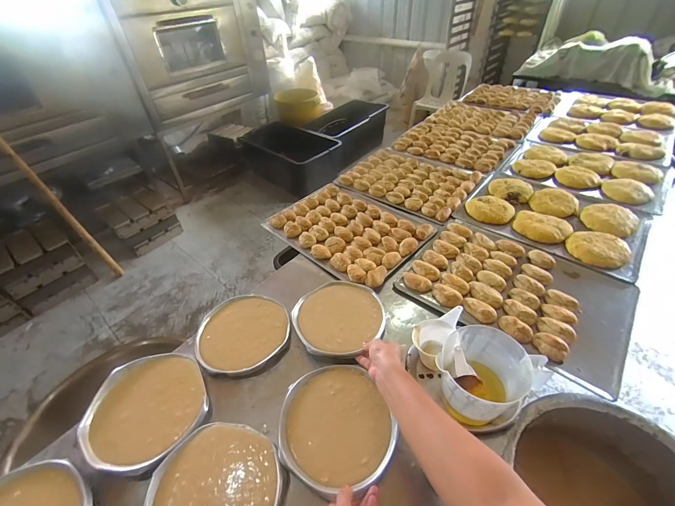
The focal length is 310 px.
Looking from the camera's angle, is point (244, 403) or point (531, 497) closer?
point (531, 497)

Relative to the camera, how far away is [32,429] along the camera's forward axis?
1.13 meters

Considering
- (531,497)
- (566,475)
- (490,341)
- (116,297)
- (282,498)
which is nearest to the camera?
(531,497)

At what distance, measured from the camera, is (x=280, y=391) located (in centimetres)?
60.1

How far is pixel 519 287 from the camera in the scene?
73.8 centimetres

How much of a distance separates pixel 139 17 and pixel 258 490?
8.589 feet

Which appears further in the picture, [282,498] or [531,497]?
[282,498]

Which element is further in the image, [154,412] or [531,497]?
[154,412]

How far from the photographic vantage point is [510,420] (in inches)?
20.27

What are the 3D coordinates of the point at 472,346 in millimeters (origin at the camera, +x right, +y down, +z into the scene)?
(246, 170, 567)

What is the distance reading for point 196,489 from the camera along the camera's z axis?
1.543ft

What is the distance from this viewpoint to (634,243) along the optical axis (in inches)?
31.75

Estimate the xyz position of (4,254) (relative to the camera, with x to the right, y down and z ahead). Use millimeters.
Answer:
(-1821, 8, 1699)

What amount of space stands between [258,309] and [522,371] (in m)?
0.53

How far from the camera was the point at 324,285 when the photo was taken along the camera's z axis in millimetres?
756

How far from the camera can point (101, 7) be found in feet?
6.27

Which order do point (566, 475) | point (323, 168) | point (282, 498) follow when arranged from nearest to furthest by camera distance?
1. point (282, 498)
2. point (566, 475)
3. point (323, 168)

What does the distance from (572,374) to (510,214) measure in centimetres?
49.2

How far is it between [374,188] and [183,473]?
2.966 ft

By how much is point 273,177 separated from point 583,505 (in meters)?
2.65

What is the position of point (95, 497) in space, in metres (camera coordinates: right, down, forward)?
(-0.379, 0.382, 0.486)

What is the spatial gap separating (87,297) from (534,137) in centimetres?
261.2

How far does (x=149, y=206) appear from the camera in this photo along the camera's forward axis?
2285mm
